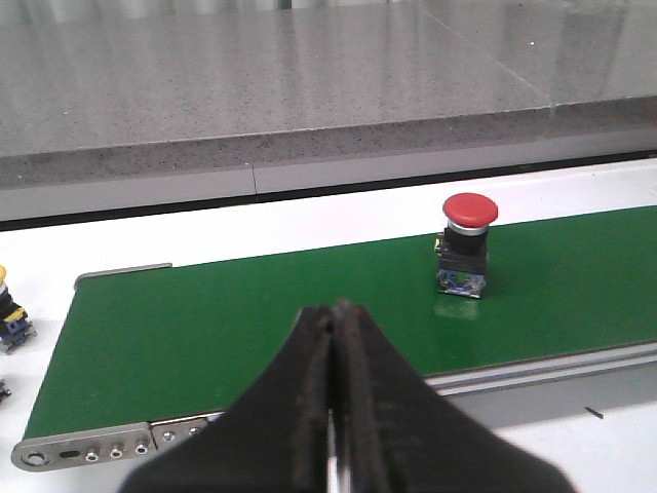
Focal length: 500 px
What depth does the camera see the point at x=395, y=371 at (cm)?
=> It's roughly 8.5 centimetres from the lens.
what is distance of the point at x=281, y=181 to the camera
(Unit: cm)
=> 63.2 centimetres, roughly.
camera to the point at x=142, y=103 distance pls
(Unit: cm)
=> That's 66.2 centimetres.
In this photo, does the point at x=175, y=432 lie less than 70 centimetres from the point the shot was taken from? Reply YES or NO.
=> YES
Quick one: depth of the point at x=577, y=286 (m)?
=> The camera is 0.391 metres from the point at x=577, y=286.
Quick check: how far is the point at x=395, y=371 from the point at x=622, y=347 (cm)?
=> About 32.1 centimetres, straight-line.
